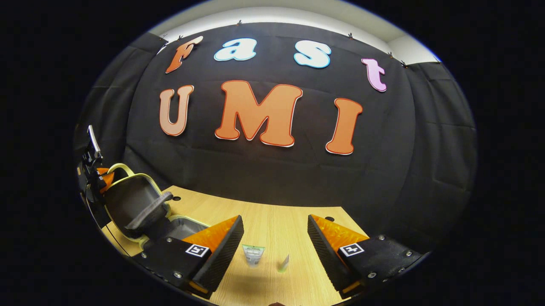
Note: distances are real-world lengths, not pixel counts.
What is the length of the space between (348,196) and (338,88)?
622 millimetres

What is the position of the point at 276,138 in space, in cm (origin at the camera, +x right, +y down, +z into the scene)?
(2.1, -13.0, 56.9)

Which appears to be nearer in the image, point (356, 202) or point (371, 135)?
point (371, 135)

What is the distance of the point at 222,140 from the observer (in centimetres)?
58.5

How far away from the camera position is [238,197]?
692mm

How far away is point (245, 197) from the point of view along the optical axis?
0.69 m

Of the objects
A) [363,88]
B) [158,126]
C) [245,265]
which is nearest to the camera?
[245,265]

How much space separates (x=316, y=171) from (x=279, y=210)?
0.955 feet

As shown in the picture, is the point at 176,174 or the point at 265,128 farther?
the point at 176,174

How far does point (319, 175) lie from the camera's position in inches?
24.63

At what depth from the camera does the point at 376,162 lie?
1.932 feet

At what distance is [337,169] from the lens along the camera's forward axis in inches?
24.07

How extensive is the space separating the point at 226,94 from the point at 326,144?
0.50 metres

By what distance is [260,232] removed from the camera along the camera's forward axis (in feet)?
1.66

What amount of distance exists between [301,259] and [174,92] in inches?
40.08

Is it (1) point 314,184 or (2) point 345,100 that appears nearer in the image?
(2) point 345,100

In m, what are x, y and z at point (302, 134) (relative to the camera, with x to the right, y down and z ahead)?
(0.133, -0.151, 0.561)

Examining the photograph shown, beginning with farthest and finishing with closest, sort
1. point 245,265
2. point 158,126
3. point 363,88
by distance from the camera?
1. point 158,126
2. point 363,88
3. point 245,265

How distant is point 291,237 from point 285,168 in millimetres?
342

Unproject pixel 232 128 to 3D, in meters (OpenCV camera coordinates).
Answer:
(-0.164, -0.185, 0.559)

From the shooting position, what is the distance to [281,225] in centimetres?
56.8

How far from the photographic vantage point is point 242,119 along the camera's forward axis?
21.39 inches

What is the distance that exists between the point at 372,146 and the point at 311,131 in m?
0.34
